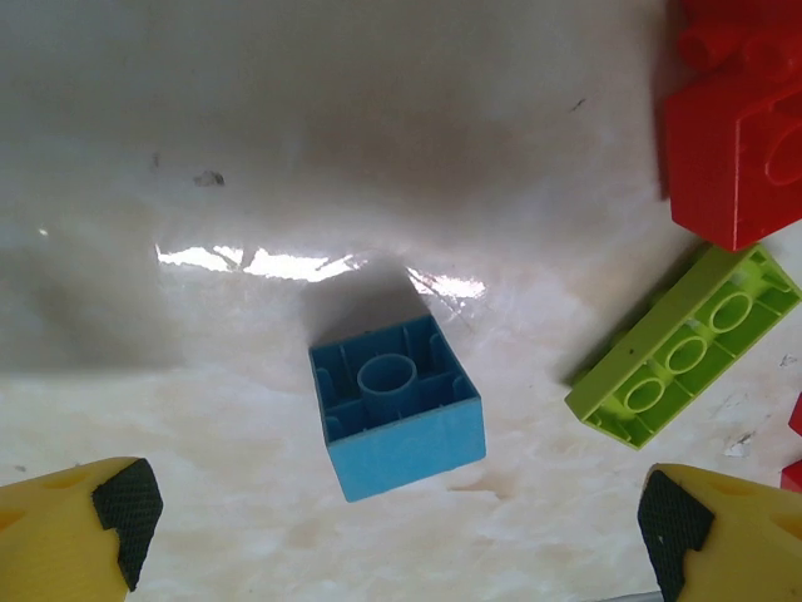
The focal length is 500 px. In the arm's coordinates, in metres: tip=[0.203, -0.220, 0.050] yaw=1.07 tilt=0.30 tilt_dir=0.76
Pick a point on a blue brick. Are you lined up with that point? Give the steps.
Blue brick: pixel (399, 401)
Going straight down, the gripper lands at: (386, 456)
Offset right in the image ≈ 0.004 m
Offset up in the image ≈ 0.008 m
Image right, in the arm's axes = (cos(yaw), sin(yaw)) = (cos(1.07), sin(1.07)) = (0.480, 0.877)
Image up, in the arm's axes = (-sin(yaw), cos(yaw)) = (-0.877, 0.480)
Move = offset right × image right + offset up × image up = 0.004 × (0.480, 0.877) + 0.008 × (-0.877, 0.480) = (-0.005, 0.007) m
New position = tip + move = (0.203, -0.220) + (-0.005, 0.007) = (0.198, -0.213) m
Length of the move = √((-0.005)² + 0.007²) = 0.009 m
Lined up (within 0.02 m)? 0.009 < 0.02, so yes
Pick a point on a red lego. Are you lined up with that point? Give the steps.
Red lego: pixel (733, 124)
Going straight down, the gripper lands at: (386, 456)
Offset right in the image ≈ 0.069 m
Offset up in the image ≈ 0.059 m
Image right, in the arm's axes = (cos(yaw), sin(yaw)) = (cos(1.07), sin(1.07)) = (0.480, 0.877)
Image up, in the arm's axes = (-sin(yaw), cos(yaw)) = (-0.877, 0.480)
Move = offset right × image right + offset up × image up = 0.069 × (0.480, 0.877) + 0.059 × (-0.877, 0.480) = (-0.019, 0.089) m
New position = tip + move = (0.203, -0.220) + (-0.019, 0.089) = (0.184, -0.131) m
Length of the move = √((-0.019)² + 0.089²) = 0.091 m
Lined up (within 0.02 m)? 0.091 ≥ 0.02, so no
